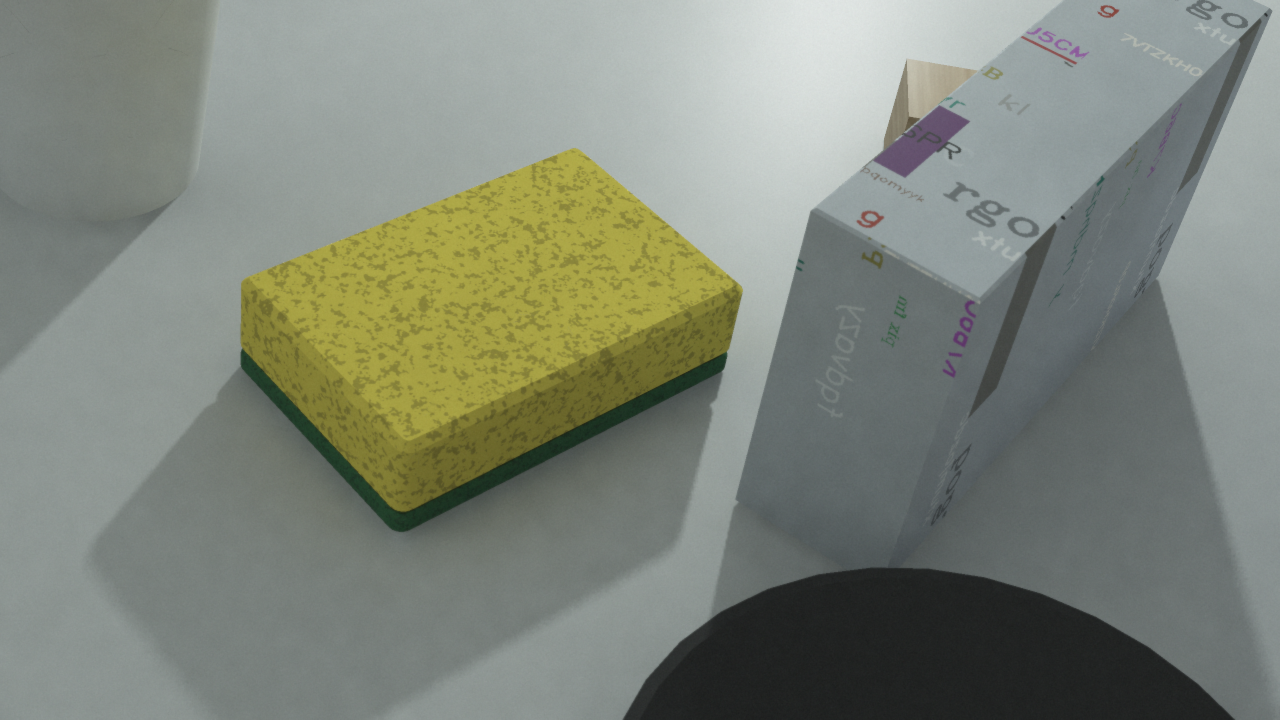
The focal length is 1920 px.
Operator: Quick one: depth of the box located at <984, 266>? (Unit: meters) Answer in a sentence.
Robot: The camera is 0.397m from the box located at <984, 266>.
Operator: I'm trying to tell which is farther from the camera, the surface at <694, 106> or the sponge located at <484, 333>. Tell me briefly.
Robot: Looks like the surface at <694, 106>.
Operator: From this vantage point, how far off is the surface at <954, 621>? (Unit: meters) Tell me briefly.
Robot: 0.423m, roughly.
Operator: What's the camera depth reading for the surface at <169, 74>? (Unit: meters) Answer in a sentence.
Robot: The camera is 0.480m from the surface at <169, 74>.
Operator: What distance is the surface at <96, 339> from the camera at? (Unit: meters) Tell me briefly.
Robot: 0.474m, roughly.
